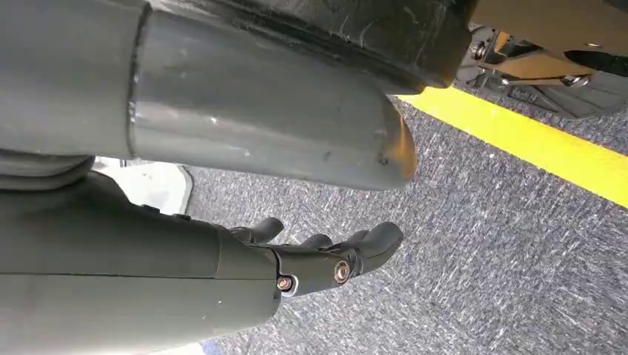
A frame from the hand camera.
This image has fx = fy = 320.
closest to cam between the surface at (449, 217) and the surface at (358, 216)? -> the surface at (449, 217)
Could you estimate how far the surface at (577, 180) is from the camera? -> 0.466 meters
Estimate the camera's range to the surface at (419, 263). -> 0.636 meters
What is the depth value of the surface at (523, 289)? -> 0.520 meters
